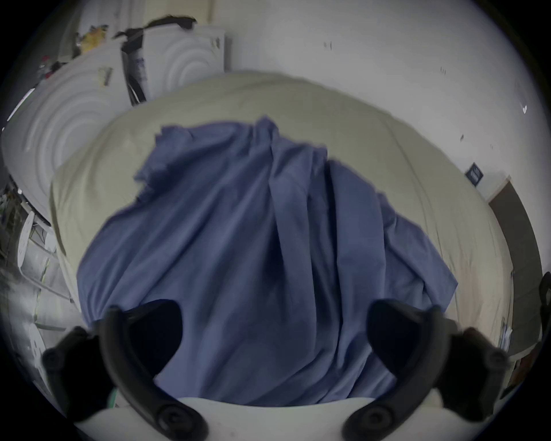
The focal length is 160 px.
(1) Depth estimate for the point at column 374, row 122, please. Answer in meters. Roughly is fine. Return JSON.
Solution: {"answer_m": 0.38}
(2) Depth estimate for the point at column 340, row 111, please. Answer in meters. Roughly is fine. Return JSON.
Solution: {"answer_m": 0.36}
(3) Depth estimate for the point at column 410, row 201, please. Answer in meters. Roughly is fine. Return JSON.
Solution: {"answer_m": 0.21}
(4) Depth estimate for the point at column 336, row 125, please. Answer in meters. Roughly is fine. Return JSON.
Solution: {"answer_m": 0.30}
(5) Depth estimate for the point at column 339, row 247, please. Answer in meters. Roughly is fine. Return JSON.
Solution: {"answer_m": 0.13}
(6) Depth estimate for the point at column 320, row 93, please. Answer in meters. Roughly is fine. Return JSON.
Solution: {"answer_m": 0.45}
